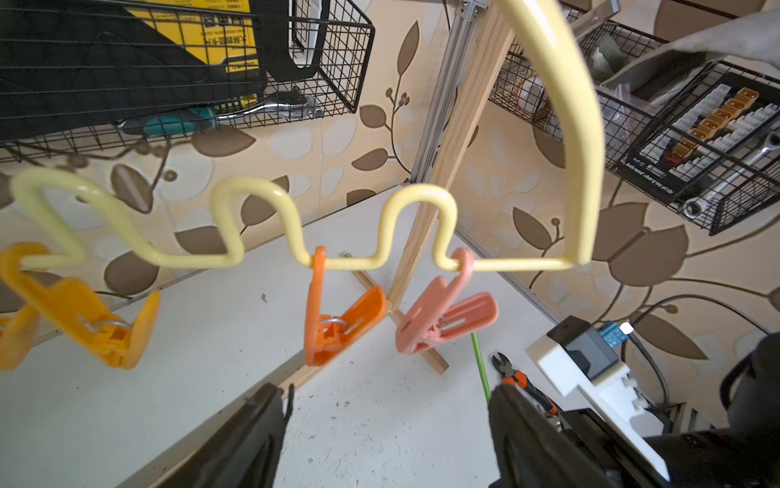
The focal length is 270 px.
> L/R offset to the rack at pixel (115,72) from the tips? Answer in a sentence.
The left/right displacement of the rack at pixel (115,72) relative to the tool tip is 0.169 metres to the left.
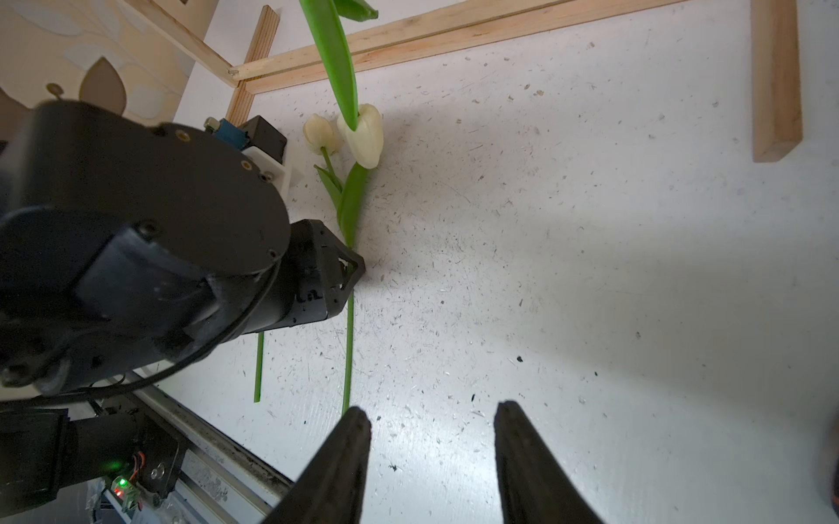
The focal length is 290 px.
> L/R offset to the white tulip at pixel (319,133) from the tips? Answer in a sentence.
The left/right displacement of the white tulip at pixel (319,133) relative to the tool tip is 0.129 metres to the left.
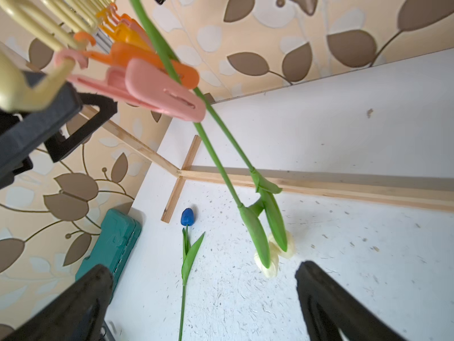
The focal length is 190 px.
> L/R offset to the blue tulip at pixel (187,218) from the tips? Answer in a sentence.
The left/right displacement of the blue tulip at pixel (187,218) relative to the tool tip is 0.035 metres to the left.
